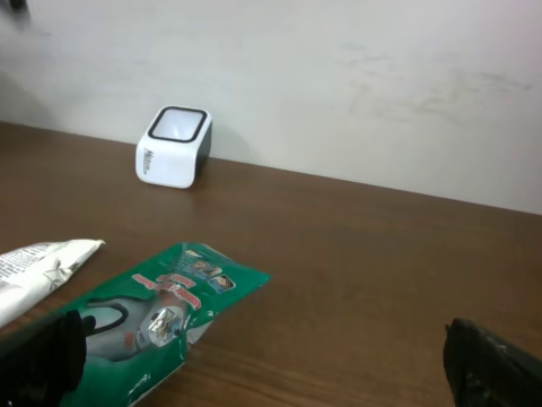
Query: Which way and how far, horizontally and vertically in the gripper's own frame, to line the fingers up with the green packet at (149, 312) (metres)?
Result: Aligning the claw with the green packet at (149, 312) in the gripper frame takes 0.085 metres to the left and 0.129 metres down.
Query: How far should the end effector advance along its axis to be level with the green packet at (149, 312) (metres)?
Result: About 0.155 metres along the axis.
